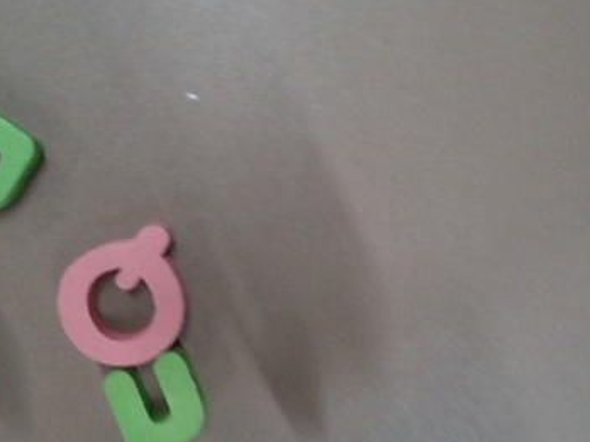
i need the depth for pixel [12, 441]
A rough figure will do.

Pixel [12, 441] sits about 17 cm away.

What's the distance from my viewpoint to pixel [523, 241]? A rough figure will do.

Approximately 18 cm.

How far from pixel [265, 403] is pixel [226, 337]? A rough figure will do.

Roughly 2 cm in a straight line.

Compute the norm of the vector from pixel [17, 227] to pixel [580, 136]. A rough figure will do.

Approximately 15 cm.

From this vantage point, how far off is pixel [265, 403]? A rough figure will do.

Approximately 18 cm.

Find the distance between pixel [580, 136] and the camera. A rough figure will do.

Looks like 17 cm.

